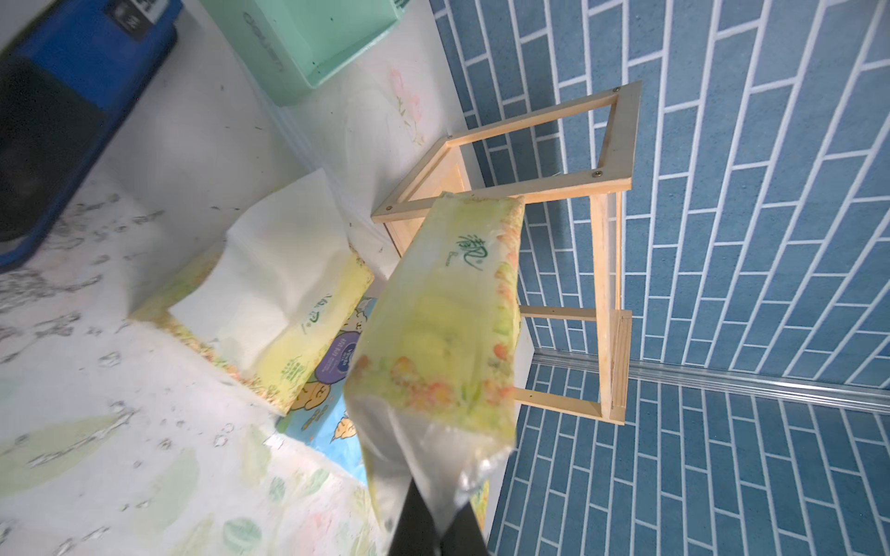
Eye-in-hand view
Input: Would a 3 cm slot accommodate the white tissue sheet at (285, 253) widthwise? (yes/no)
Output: no
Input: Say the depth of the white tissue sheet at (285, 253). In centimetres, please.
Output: I'd say 20.2 cm.
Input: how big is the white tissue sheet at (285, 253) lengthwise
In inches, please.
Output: It measures roughly 4.3 in.
